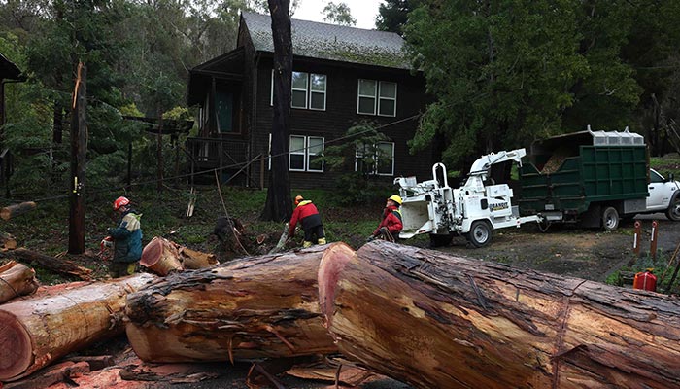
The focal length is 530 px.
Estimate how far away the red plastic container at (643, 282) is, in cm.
517.2
